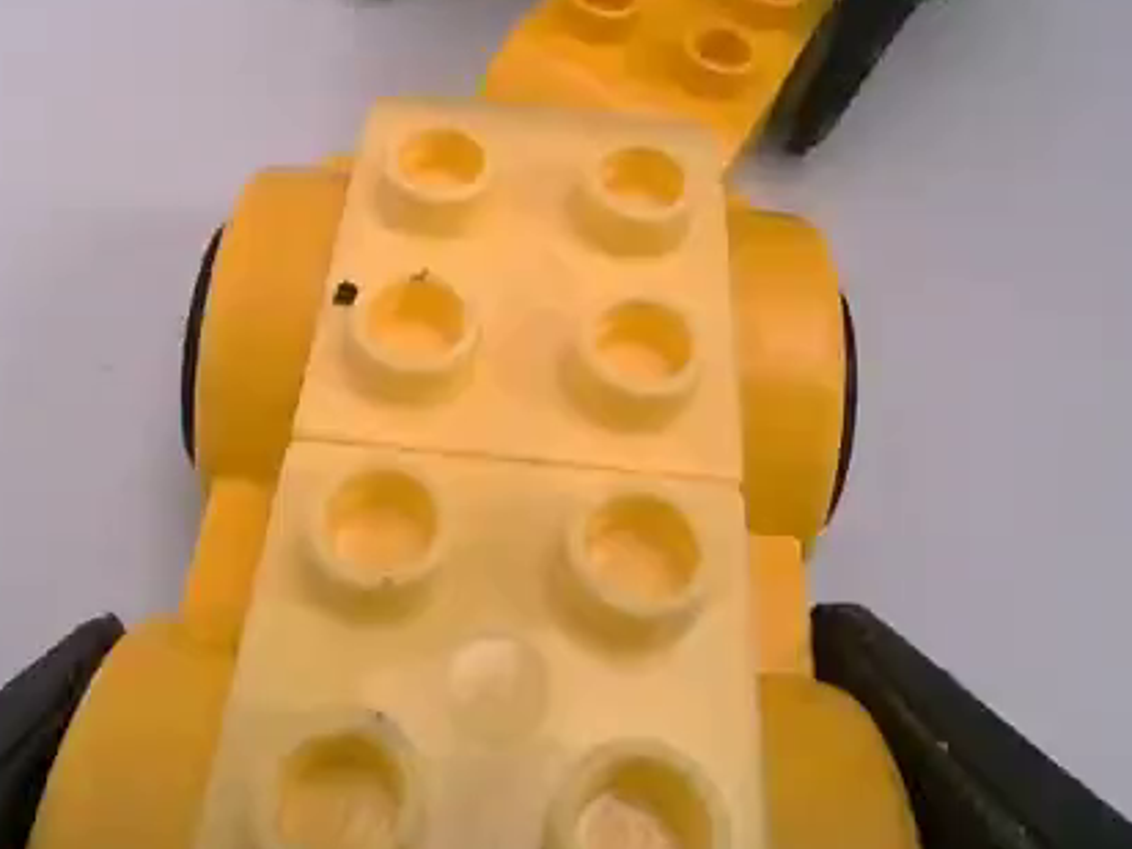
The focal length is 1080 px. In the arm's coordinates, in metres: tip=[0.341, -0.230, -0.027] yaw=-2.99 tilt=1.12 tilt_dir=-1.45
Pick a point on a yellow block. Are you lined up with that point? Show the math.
Yellow block: at (671, 23)
Where the gripper would land, going straight down: (471, 671)
Offset right in the picture ~ 0.026 m
Offset up in the picture ~ 0.081 m
Picture right, in the arm's axes = (cos(yaw), sin(yaw)) = (cos(-2.99), sin(-2.99)) = (-0.989, -0.151)
Picture up, in the arm's axes = (-sin(yaw), cos(yaw)) = (0.151, -0.989)
Move = offset right * picture right + offset up * picture up = 0.026 * (-0.989, -0.151) + 0.081 * (0.151, -0.989) = (-0.013, -0.084) m
New position = tip + move = (0.341, -0.230) + (-0.013, -0.084) = (0.328, -0.314) m
Length of the move = sqrt((-0.013)**2 + (-0.084)**2) = 0.085 m
Lined up (within 0.02 m)? 0.085 >= 0.02, so no
